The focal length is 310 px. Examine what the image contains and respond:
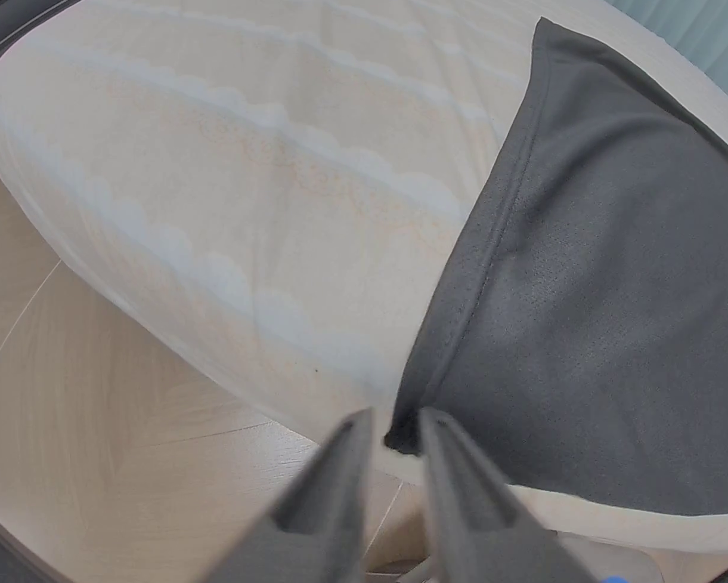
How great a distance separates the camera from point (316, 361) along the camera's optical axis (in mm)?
110

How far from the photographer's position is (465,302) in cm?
11.2

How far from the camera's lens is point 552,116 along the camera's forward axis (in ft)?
0.527

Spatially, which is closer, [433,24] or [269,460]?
[433,24]

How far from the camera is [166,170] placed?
12.0cm

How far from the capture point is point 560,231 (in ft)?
0.412

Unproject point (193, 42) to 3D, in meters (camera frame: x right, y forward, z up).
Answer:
(-0.122, 0.156, 0.164)

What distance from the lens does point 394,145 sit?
0.448 ft

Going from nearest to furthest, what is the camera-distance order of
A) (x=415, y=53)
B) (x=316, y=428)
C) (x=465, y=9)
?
1. (x=316, y=428)
2. (x=415, y=53)
3. (x=465, y=9)

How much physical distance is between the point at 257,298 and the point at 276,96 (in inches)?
4.27

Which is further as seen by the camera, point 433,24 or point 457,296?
point 433,24

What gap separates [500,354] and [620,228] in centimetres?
10.5

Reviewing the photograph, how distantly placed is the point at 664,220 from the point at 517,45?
20.6cm

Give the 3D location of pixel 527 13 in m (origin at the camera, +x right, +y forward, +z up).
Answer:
(0.202, 0.263, 0.351)

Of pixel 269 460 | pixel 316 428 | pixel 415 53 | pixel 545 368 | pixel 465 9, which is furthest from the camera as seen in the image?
pixel 269 460

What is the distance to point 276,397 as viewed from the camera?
132 millimetres

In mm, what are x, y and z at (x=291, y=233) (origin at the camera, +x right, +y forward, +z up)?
(-28, 116, 22)

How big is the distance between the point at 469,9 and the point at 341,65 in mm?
211

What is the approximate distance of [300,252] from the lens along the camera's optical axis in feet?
0.372

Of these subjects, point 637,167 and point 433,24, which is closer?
point 637,167

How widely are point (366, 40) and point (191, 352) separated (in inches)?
8.89

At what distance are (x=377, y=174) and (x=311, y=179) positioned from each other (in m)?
0.029

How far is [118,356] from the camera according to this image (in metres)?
0.464
